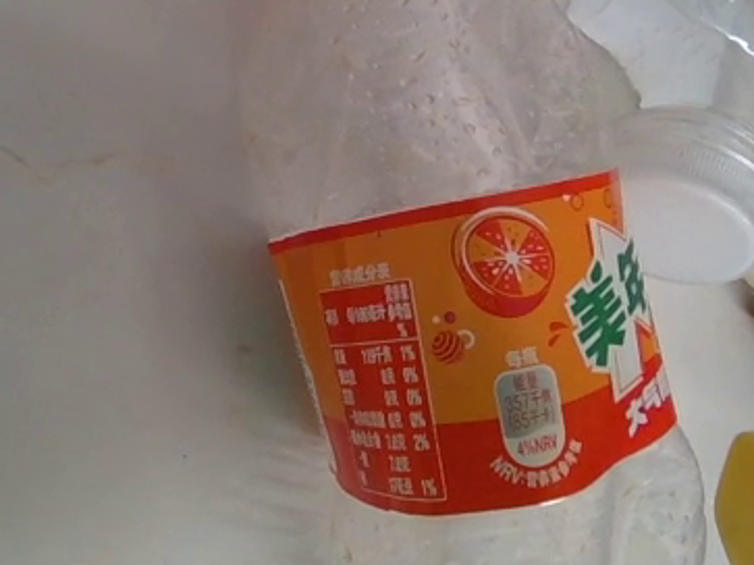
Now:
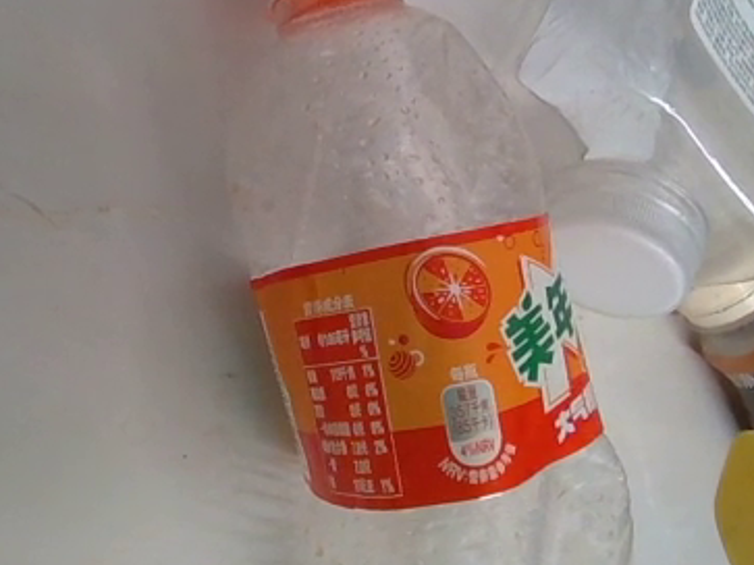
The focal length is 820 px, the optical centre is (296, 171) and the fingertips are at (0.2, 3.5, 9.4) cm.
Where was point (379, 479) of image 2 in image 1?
[420, 480]
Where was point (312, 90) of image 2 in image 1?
[342, 20]
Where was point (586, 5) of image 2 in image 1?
out of view
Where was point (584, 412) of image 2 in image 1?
[657, 399]
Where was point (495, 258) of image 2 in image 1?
[560, 221]
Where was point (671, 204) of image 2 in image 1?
[747, 157]
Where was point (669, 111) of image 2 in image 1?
[748, 50]
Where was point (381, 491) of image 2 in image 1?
[421, 493]
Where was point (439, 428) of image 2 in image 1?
[491, 422]
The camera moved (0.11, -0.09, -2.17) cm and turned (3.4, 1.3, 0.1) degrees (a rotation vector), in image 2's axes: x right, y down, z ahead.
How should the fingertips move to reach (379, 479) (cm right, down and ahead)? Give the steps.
Same point in image 1: (420, 480)
Lens distortion: small
Corrected for the turn = (420, 480) rotated by (-3.4, -1.3, -0.1) degrees = (404, 536)
Disparity in y = 536 − 479 = 57 px
Pixels from centre = 536 − 171 = 365 px
Depth = (focal length × move down − pixels from centre × move ahead) / disparity = (820 × (-0.09) − 365 × (-2.17)) / 57 = (-73.8 − (-792.05)) / 57 = 718.25 / 57 = 12.6 cm
Right of the camera = (x − centre x) × depth / focal length = (379 − 296) × 12.6 / 820 = 1.3 cm
Down from the camera = (y − centre y) × depth / focal length = (479 − 171) × 12.6 / 820 = 4.7 cm
From the fingertips = (right, down, depth) − fingertips = (1.3, 4.7, 12.6) − (0.2, 3.5, 9.4) = (1.1, 1.2, 3.2) cm
If I closed now, would that point be between the fingertips? no
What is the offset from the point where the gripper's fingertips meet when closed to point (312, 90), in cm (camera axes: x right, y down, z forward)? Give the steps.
Same point in image 1: (342, 20)
Lens distortion: small
Corrected for the turn = (342, 20) rotated by (-3.4, -1.3, -0.1) degrees = (323, 70)
Disparity in y = 70 − 90 = -20 px
Pixels from centre = 70 − 171 = -101 px
Depth = (focal length × move down − pixels from centre × move ahead) / disparity = (820 × (-0.09) − (-101) × (-2.17)) / (-20) = (-73.8 − 219.17) / (-20) = -292.97 / (-20) = 14.6 cm
Right of the camera = (x − centre x) × depth / focal length = (312 − 296) × 14.6 / 820 = 0.3 cm
Down from the camera = (y − centre y) × depth / focal length = (90 − 171) × 14.6 / 820 = -1.4 cm
From the fingertips = (right, down, depth) − fingertips = (0.3, -1.4, 14.6) − (0.2, 3.5, 9.4) = (0.1, -4.9, 5.2) cm
If I closed now, would that point be between the fingertips? no
